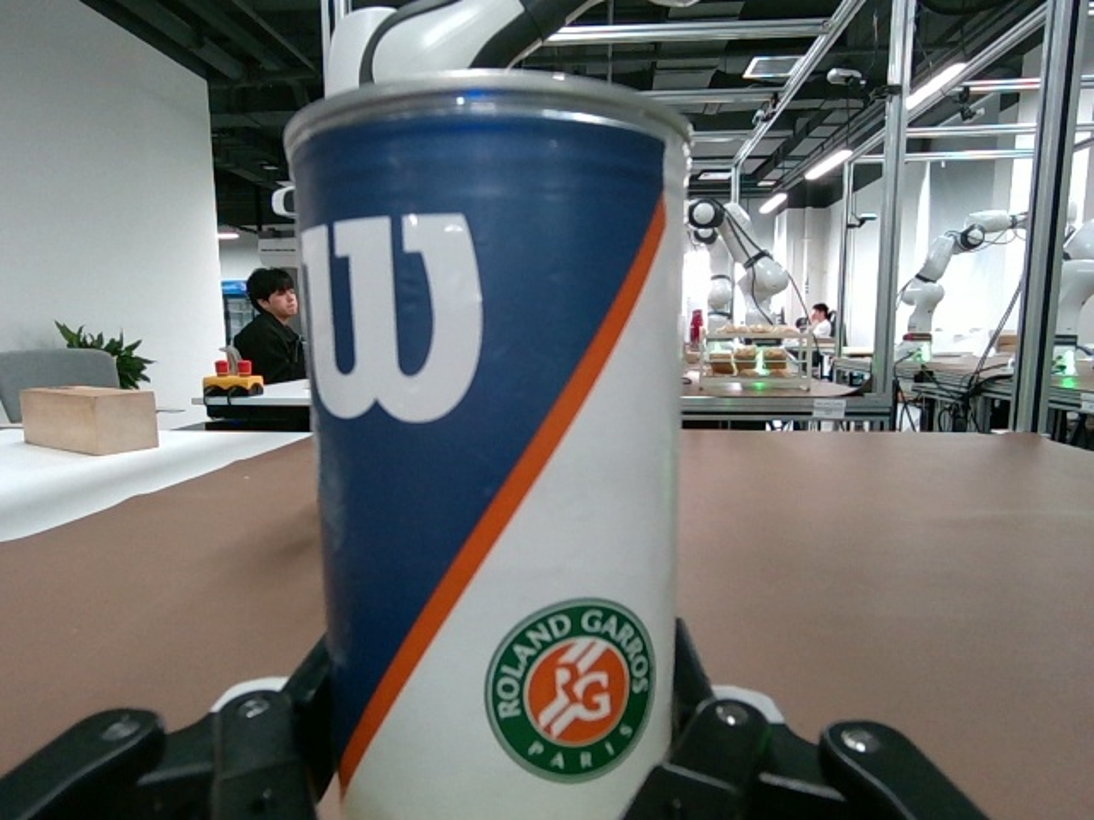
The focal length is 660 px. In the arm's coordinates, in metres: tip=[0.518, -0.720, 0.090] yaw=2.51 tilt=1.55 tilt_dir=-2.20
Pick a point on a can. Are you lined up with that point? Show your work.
Can: at (498, 445)
Where the gripper would land if it went straight down: below the picture
Gap right in the picture: about 0.003 m
Gap up in the picture: about -0.061 m, ignoring height (the point only appears above the landing spot because of the viewpoint)
Picture right, in the arm's axes = (cos(yaw), sin(yaw)) = (cos(2.51), sin(2.51)) = (-0.807, 0.590)
Picture up, in the arm's axes = (-sin(yaw), cos(yaw)) = (-0.590, -0.807)
Move = gap right * picture right + gap up * picture up = 0.003 * (-0.807, 0.590) + (-0.061) * (-0.590, -0.807) = (0.034, 0.051) m
New position = tip + move = (0.518, -0.720) + (0.034, 0.051) = (0.552, -0.669) m
Length of the move = sqrt(0.034^2 + 0.051^2) = 0.061 m
Lined up (within 0.02 m)? 0.061 >= 0.02, so no
